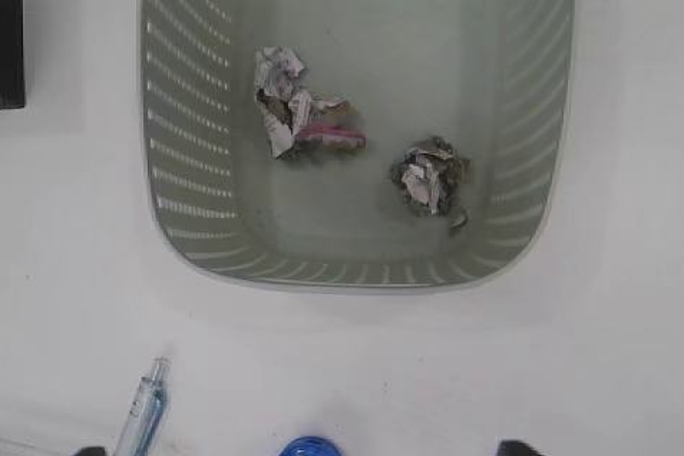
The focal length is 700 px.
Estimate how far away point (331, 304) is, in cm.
34.9
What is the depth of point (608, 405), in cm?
32.9
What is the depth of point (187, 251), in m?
0.273
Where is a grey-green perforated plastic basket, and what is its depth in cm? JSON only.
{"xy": [473, 72], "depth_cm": 33.2}
